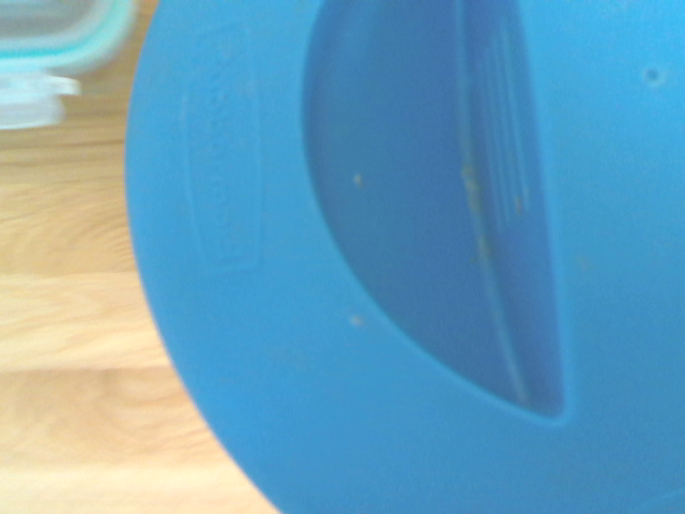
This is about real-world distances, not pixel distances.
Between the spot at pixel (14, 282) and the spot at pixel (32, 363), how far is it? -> 4.5 cm
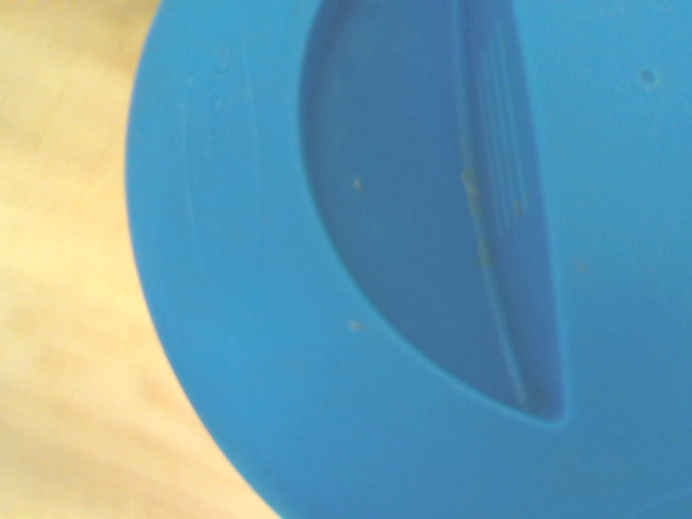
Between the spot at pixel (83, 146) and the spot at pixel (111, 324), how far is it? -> 9.0 cm
